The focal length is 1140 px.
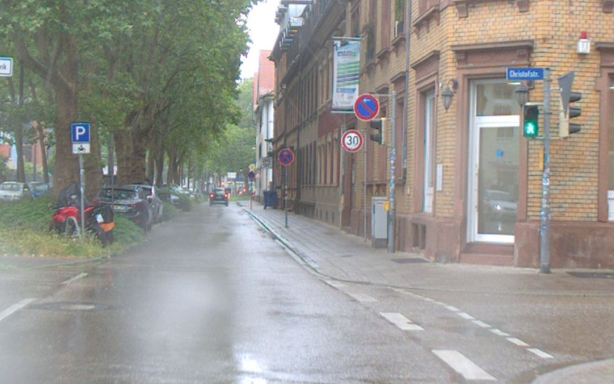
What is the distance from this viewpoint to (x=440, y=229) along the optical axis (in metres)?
22.4

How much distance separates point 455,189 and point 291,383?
45.7 feet

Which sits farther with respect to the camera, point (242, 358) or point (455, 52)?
point (455, 52)

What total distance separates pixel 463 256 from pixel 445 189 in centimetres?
130

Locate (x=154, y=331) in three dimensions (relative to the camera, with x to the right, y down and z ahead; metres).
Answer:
(-1.51, 1.32, 11.28)

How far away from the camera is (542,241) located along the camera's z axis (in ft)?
68.8

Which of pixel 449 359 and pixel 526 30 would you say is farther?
pixel 526 30

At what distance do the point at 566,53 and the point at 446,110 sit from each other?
2.58 meters

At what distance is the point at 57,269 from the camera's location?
26349 millimetres

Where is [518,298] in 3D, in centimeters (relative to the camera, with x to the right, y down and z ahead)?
(294, 142, 1605)

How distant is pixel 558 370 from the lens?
32.4 ft

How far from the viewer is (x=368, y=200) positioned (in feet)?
105

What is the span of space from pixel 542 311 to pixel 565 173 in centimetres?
727

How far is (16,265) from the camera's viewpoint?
22.2 metres

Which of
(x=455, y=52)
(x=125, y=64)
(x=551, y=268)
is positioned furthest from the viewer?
(x=125, y=64)

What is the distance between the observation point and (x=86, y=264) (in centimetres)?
2335

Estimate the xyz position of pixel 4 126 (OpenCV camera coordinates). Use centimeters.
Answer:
(-874, -181, 3271)

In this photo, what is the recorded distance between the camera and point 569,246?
21.1m

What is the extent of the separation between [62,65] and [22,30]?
490 centimetres

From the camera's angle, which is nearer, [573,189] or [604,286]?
[604,286]

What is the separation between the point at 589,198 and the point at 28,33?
14268 millimetres

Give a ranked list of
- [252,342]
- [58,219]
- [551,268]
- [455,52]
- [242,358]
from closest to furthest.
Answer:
[242,358] → [252,342] → [551,268] → [455,52] → [58,219]

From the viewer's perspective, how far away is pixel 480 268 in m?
21.1
